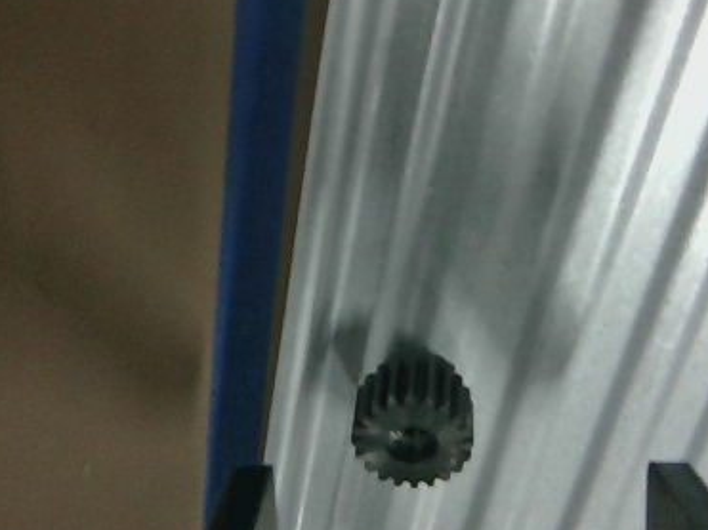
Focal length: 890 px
**What lateral and vertical jog brings the TCP onto the line toward the ribbed metal tray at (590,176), in centimeters?**
2.1 right, then 6.0 up

**Tell me the distance from the viewpoint to the ribbed metal tray. Report lengths in centimeters. Digits only.**
14.7

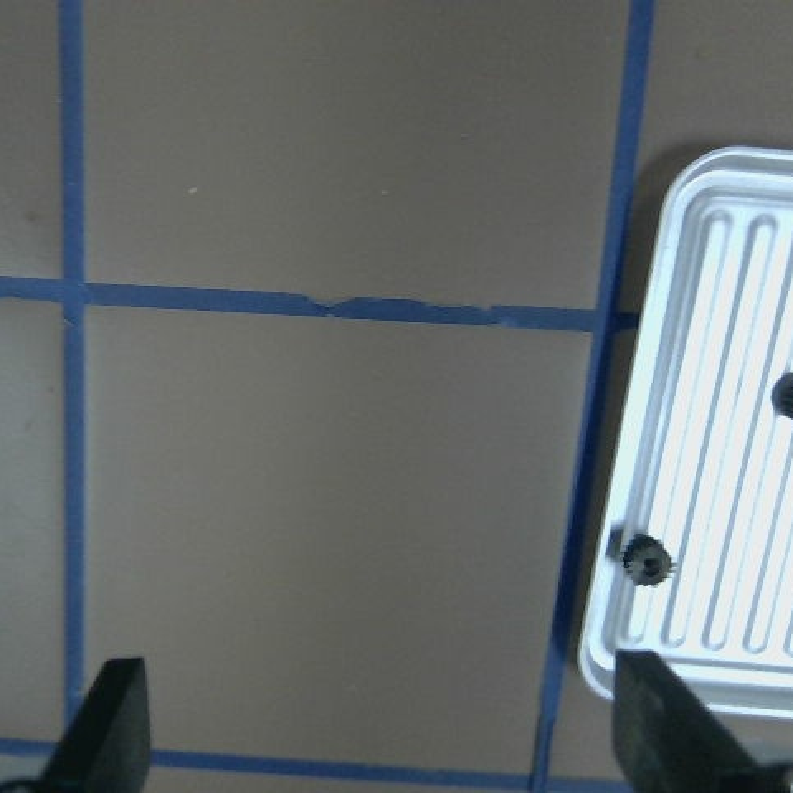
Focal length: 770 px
**Tell me the distance from the viewpoint to the ribbed metal tray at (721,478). Report lengths in centimeters. Digits only.**
36.0

